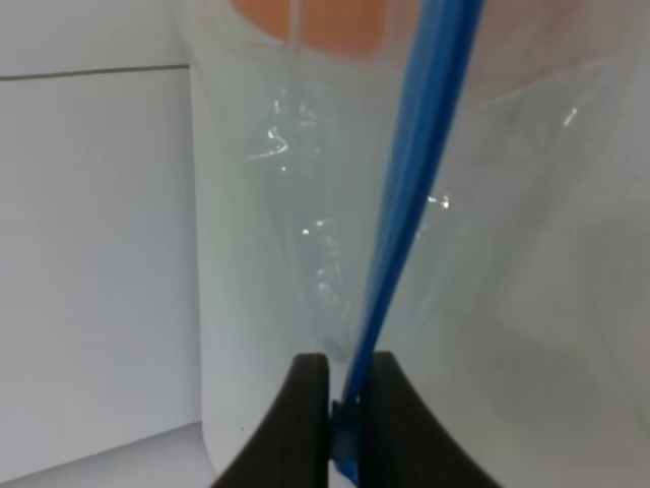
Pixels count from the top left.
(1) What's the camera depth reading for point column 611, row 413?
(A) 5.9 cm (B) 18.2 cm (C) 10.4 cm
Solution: (B)
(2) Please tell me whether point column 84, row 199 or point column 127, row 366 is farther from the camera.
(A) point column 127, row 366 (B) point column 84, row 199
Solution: (A)
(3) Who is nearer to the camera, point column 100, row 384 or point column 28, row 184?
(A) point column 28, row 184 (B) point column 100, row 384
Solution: (A)
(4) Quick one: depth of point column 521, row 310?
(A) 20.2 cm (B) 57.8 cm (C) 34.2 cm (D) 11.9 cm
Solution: (A)
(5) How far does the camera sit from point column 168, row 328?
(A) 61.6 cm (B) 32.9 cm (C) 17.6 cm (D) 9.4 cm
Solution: (A)
